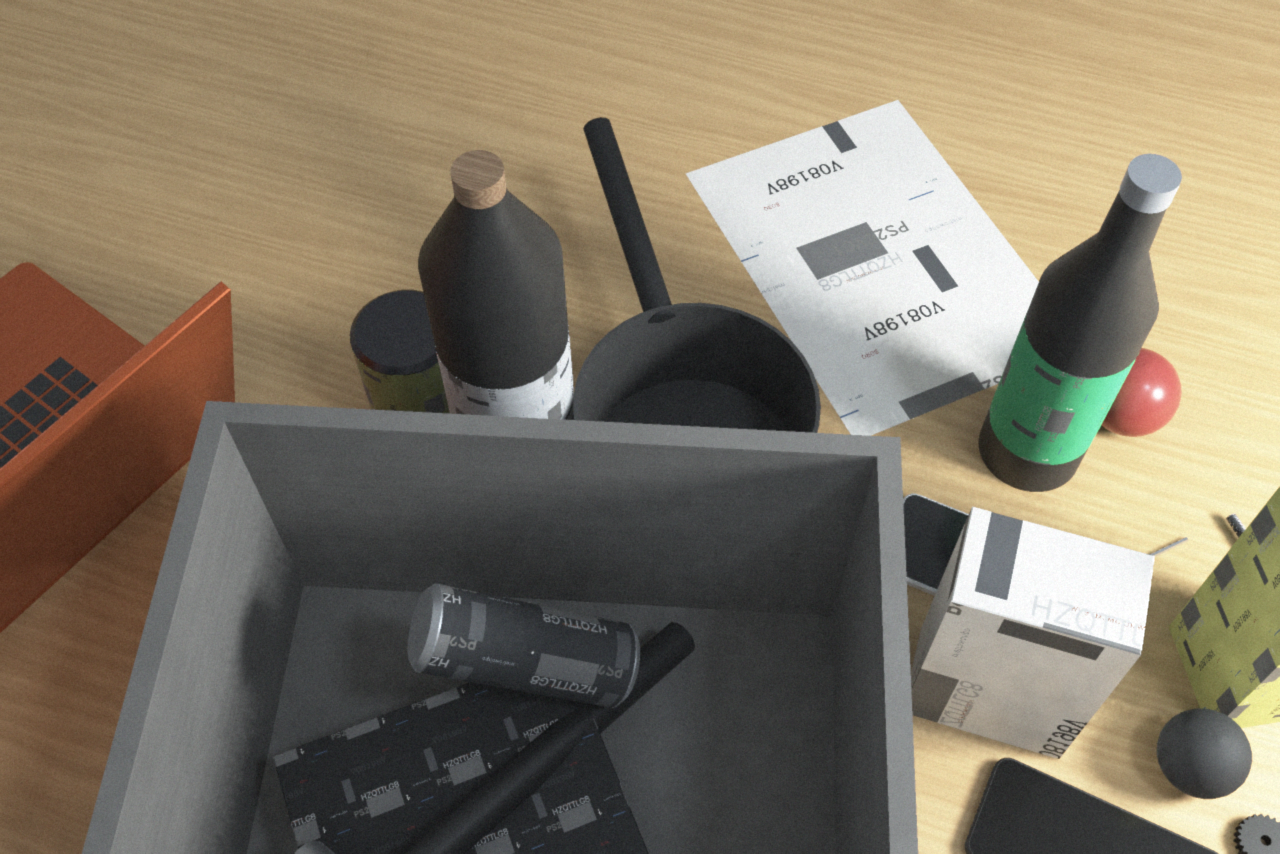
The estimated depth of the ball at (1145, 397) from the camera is 98.9 cm.
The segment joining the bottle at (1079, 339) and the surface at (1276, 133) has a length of 49.1 cm.
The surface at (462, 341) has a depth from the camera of 84.1 cm.
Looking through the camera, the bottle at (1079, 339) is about 86.0 cm away.
